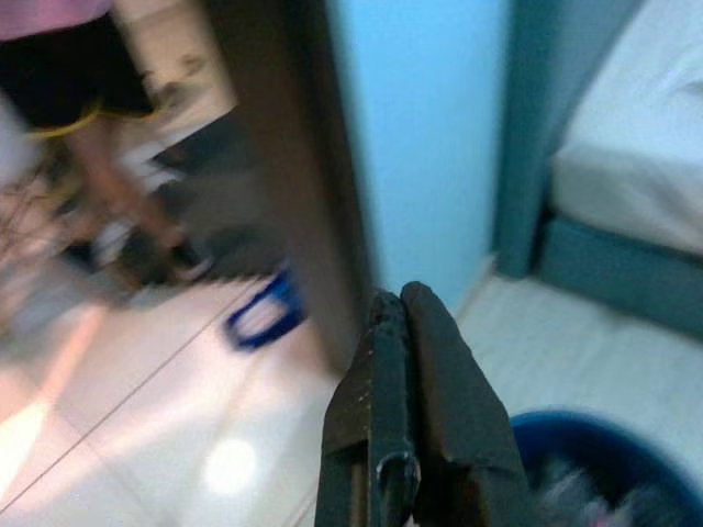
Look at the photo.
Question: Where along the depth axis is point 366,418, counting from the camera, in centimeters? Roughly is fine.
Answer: 7 centimeters.

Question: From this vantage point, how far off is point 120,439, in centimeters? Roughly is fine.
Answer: 93 centimeters.

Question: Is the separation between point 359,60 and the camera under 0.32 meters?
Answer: No.

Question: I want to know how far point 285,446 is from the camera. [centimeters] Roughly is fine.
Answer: 88 centimeters.

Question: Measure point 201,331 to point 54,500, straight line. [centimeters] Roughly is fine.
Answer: 43 centimeters.

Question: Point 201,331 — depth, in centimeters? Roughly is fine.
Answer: 111 centimeters.

